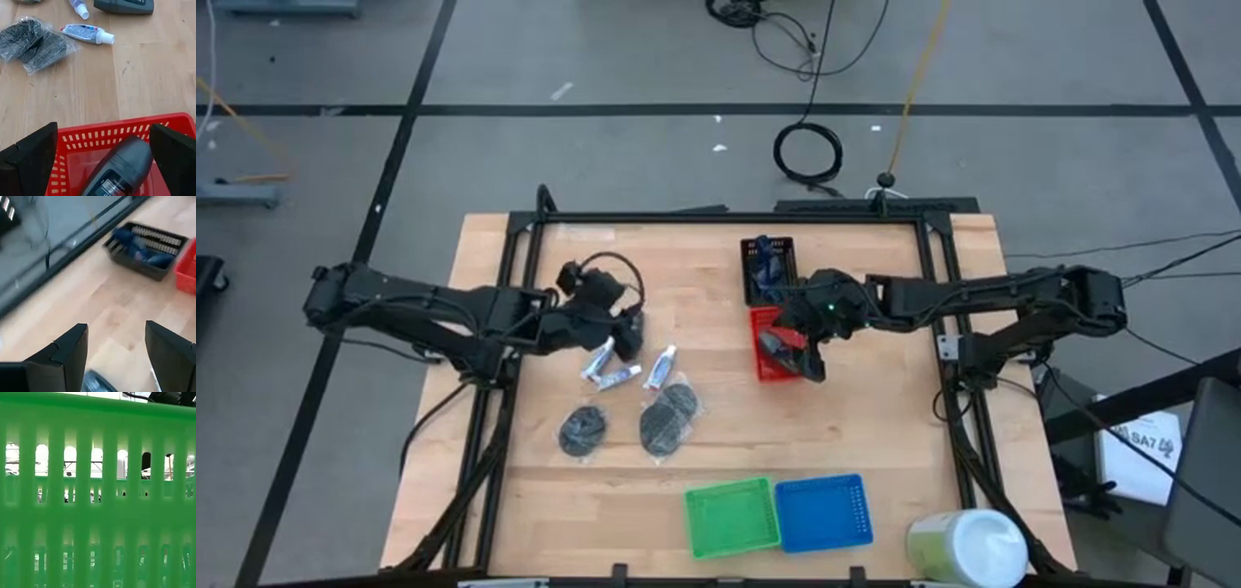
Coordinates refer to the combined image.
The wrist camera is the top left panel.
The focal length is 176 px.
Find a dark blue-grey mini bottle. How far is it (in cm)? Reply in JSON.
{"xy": [120, 169], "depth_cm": 16.5}
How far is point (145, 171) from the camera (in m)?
0.170
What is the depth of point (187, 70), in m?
0.263
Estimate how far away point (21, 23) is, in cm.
30.9
